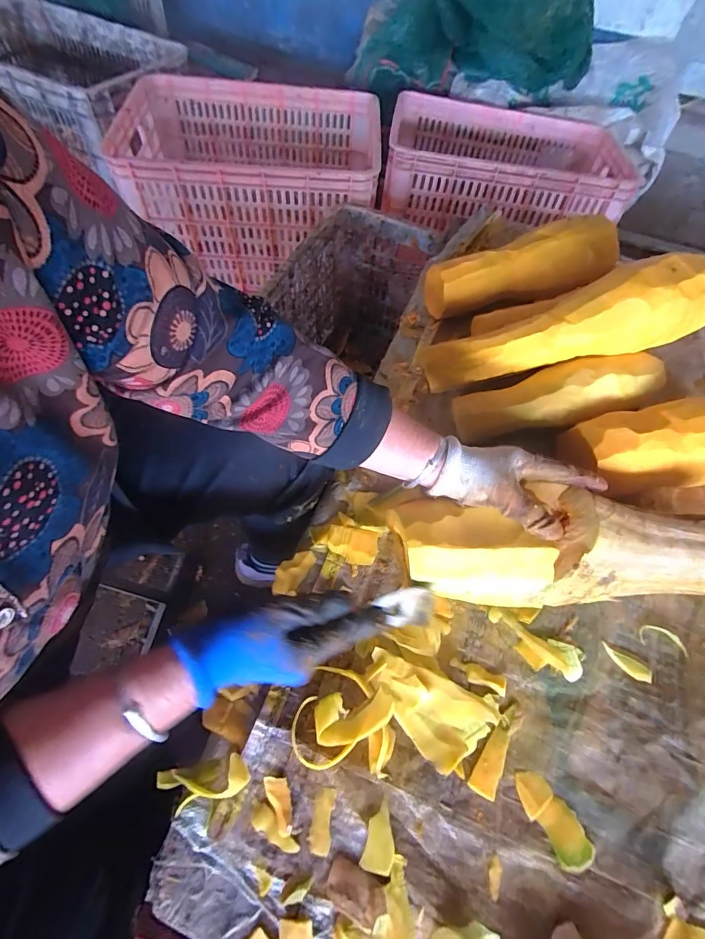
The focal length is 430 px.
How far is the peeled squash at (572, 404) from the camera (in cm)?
52.8
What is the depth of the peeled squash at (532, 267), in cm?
62.3
